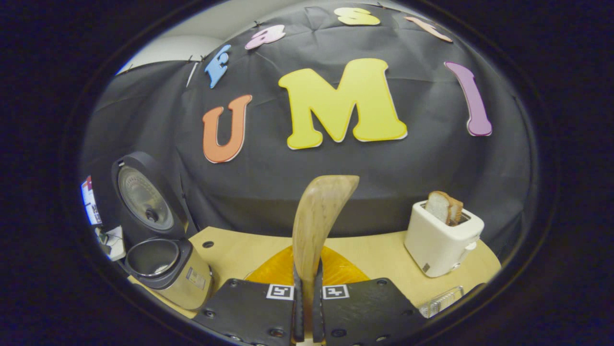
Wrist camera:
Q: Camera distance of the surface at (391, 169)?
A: 382 mm
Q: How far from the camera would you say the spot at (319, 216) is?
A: 83 mm
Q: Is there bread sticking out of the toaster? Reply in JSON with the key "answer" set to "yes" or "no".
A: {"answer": "yes"}
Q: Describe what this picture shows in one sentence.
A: A fisheye view shows a gripper holding a wooden object over a light wooden table with a white toaster on the right and an open-lidded appliance on the left, in front of a dark cloth decorated with colorful letters.
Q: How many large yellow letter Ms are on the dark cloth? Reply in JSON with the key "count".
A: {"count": 1}
